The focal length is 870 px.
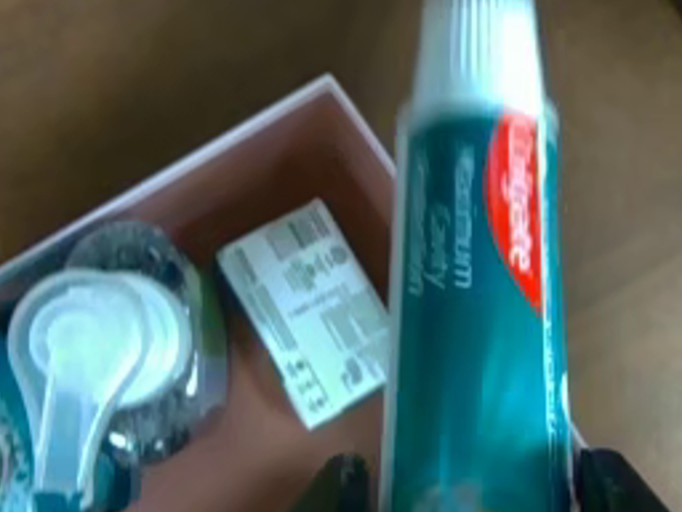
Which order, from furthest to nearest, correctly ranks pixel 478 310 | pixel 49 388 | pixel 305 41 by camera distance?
pixel 305 41 > pixel 49 388 > pixel 478 310

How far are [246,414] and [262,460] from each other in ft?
0.069

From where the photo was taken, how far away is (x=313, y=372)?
1.257ft

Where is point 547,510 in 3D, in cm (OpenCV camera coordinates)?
(2.0, 2.4, 8.2)

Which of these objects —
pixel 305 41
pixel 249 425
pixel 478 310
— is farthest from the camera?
pixel 305 41

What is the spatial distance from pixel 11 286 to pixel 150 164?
0.109 meters

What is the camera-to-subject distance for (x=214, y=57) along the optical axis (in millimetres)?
428

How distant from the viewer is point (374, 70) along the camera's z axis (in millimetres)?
428

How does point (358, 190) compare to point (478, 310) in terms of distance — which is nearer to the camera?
point (478, 310)

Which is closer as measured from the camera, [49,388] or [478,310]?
[478,310]

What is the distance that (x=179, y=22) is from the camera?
0.430 m

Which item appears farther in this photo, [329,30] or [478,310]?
[329,30]

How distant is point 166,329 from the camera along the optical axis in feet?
0.957

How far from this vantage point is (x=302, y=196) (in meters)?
0.415

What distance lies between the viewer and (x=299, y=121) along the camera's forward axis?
352 millimetres

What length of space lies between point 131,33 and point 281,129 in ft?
0.403

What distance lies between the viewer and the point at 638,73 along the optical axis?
1.410 feet

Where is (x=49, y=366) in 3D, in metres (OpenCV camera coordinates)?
(-0.076, 0.029, 0.249)

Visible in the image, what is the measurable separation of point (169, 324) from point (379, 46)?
0.200m

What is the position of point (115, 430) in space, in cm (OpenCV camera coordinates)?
(-7.2, 5.7, 30.6)

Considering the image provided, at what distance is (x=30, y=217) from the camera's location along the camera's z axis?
1.365 feet

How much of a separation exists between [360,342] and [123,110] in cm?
15.7
